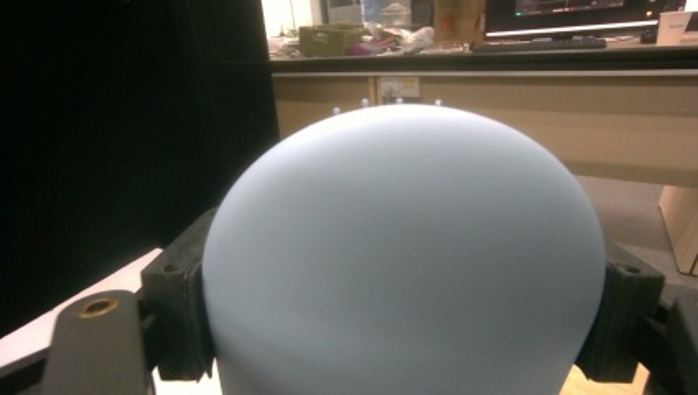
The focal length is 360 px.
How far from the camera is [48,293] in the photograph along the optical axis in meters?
1.026

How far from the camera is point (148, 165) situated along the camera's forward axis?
119.3cm

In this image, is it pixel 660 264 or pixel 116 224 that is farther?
pixel 660 264

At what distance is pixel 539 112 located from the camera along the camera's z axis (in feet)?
4.158

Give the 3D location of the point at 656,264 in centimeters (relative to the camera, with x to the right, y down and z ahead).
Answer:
(114.4, 24.9, 132.1)

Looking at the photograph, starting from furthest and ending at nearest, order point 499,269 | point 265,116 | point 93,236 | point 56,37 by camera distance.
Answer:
point 265,116
point 93,236
point 56,37
point 499,269

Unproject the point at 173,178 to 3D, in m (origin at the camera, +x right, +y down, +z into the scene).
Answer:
(-0.620, -0.066, 1.265)

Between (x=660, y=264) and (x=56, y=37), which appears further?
(x=660, y=264)

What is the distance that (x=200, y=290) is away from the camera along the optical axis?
0.243 ft

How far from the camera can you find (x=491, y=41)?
5.104 feet

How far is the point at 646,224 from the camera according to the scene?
1540mm

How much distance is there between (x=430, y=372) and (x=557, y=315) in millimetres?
26

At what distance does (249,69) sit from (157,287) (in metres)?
1.251

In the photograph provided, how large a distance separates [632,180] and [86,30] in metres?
1.772

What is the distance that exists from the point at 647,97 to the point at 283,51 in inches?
59.00

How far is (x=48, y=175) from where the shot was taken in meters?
0.983

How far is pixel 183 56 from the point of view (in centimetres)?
119.7

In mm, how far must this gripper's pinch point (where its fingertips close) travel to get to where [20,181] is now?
1202

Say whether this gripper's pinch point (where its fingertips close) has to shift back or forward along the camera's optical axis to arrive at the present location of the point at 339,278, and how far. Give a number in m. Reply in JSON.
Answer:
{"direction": "back", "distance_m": 0.049}

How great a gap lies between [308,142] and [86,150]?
1.249 m

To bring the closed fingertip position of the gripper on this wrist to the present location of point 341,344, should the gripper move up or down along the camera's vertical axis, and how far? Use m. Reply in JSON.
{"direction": "down", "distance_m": 0.020}

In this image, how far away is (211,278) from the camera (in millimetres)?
72

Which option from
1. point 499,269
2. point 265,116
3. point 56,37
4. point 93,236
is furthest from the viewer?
point 265,116

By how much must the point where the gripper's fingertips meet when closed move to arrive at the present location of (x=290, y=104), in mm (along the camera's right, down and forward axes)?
(-298, -471, 1679)

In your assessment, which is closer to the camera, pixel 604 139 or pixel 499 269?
pixel 499 269

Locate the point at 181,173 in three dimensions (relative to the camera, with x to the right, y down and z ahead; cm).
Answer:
(-59.8, -8.5, 128.2)
